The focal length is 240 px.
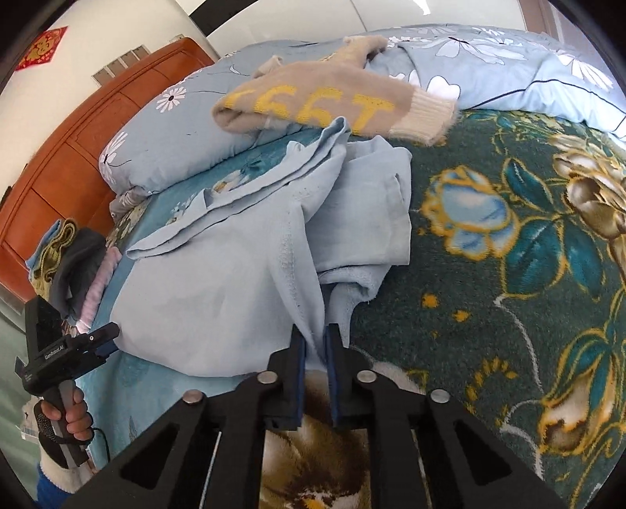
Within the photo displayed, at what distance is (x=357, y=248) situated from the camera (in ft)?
0.440

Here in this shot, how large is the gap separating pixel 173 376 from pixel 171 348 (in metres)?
0.031

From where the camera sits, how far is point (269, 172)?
22.6 centimetres

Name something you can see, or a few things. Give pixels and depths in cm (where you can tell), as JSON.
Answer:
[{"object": "orange-brown wooden headboard", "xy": [71, 157]}, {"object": "pale blue flowered quilt", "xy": [509, 59]}, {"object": "tan knitted sweater", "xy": [321, 98], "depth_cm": 24.5}]

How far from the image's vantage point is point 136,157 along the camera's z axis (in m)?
0.548

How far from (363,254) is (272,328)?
2.74 inches

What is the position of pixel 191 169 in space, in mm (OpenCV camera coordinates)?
(-263, -217, 441)

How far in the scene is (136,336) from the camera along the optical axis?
0.647ft

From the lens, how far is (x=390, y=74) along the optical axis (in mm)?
221

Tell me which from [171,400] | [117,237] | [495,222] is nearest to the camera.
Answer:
[495,222]

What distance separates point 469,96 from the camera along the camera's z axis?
0.539 ft

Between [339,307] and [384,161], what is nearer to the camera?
[339,307]

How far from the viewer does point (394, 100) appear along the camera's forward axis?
0.690 ft

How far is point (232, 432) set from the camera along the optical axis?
0.053 metres

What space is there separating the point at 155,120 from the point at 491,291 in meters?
1.078

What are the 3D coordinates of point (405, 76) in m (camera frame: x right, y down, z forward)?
(0.114, -0.238, 0.207)

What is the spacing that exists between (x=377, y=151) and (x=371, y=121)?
0.081 meters

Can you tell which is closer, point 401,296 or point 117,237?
point 401,296
